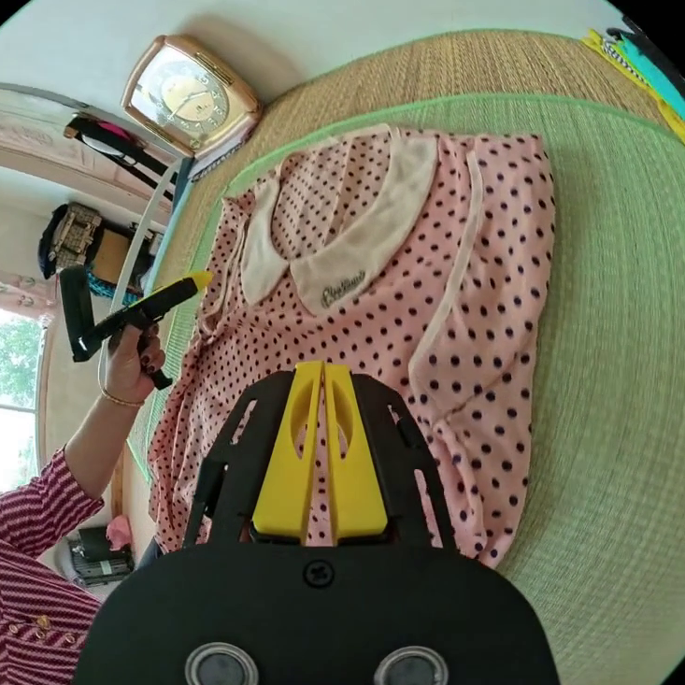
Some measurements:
Roughly how far is the surface at (193, 330) from the surface at (215, 334) in the actual scene? It's about 4.4 inches.
What depth would a depth sensor at the camera report for the surface at (354, 461)? About 2.9 inches.
For the surface at (491, 417) and the surface at (186, 192), whose distance to the camera is larger? It would be the surface at (186, 192).
Tell which is farther away: the surface at (215, 334) or the surface at (121, 192). I'd go with the surface at (121, 192).
